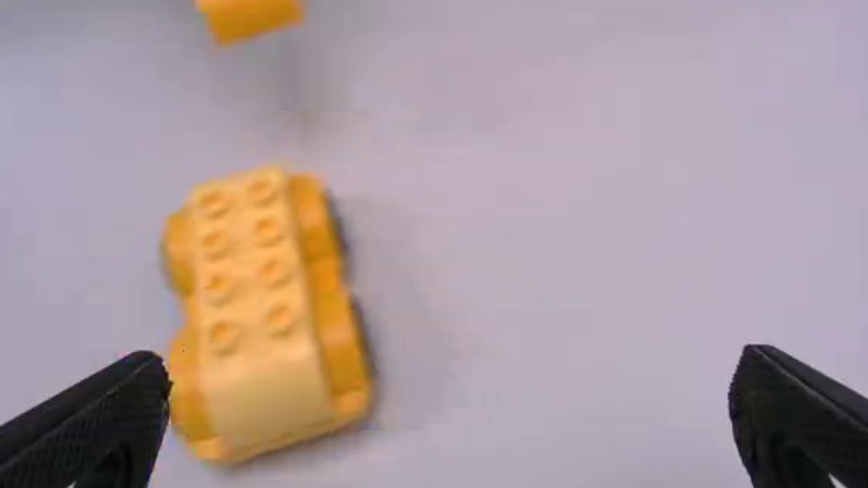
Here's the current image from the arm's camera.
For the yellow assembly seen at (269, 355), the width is 5.1 cm.
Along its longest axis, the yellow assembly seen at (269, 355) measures 9.0 cm.
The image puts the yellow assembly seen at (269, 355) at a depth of 16.9 cm.
